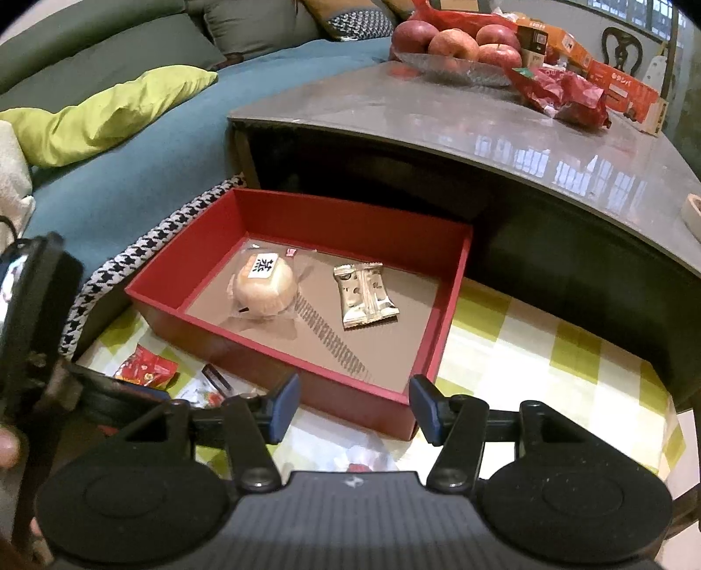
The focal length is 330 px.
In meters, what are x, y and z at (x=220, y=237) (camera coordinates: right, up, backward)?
(-0.161, 0.082, -0.368)

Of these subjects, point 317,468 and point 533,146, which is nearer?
point 317,468

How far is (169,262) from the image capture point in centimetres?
30.4

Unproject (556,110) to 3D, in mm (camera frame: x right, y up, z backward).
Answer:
(269, 257, -315)

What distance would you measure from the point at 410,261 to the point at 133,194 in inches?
12.35

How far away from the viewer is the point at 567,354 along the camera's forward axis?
259 millimetres

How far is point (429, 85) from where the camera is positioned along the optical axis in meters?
0.393

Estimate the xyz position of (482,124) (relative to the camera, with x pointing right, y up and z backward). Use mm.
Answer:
(132, 184, -278)

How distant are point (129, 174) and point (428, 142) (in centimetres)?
31.2

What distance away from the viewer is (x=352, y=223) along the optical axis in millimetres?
336

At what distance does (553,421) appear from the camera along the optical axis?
7.3 cm

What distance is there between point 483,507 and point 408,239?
0.965 ft

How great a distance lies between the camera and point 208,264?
1.184 ft

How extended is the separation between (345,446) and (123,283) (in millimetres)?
292

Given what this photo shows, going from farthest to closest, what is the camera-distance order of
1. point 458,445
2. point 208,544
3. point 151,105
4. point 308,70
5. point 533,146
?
1. point 308,70
2. point 151,105
3. point 533,146
4. point 458,445
5. point 208,544

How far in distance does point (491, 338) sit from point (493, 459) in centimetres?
11.3

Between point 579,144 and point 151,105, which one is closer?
point 579,144

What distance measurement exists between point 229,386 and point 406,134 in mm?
267

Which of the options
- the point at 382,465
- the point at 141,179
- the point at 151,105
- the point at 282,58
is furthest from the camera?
the point at 282,58

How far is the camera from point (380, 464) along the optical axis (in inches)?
8.21

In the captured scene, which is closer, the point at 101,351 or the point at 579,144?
the point at 579,144

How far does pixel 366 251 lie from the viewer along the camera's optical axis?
355mm

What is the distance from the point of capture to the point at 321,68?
1.587 ft
